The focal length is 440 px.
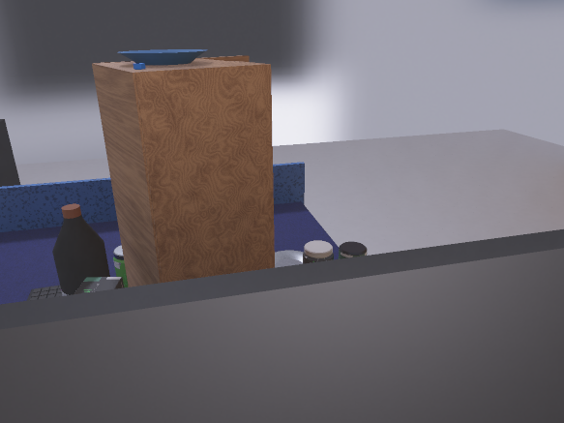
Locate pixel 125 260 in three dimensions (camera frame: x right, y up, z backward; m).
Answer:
(-0.356, -0.112, -0.990)

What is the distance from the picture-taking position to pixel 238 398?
22.3cm

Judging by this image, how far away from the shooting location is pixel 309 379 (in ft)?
0.755

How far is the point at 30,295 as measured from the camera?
3.431 feet

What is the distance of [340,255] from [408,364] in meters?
0.785

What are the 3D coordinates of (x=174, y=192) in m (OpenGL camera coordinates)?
(-0.178, 0.032, -0.720)

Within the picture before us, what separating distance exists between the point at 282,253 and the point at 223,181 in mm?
512

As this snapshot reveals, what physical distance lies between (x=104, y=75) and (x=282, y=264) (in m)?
0.655

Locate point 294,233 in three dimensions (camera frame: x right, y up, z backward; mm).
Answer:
(40, -70, -1384)

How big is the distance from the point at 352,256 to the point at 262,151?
0.357 m

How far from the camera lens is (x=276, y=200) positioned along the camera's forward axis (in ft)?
5.299

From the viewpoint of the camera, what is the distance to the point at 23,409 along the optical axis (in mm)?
195

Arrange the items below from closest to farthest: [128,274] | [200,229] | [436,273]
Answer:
[436,273] → [200,229] → [128,274]

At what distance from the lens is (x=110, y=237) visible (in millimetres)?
1371

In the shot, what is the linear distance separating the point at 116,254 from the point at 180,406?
920 mm

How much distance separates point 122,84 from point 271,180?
307 mm

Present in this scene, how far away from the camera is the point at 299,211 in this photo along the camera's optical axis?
1.554 meters

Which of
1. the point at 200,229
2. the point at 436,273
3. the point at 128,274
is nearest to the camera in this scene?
the point at 436,273

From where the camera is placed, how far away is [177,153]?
70.2 cm

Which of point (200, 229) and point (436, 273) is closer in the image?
point (436, 273)

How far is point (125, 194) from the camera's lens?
84.0 centimetres
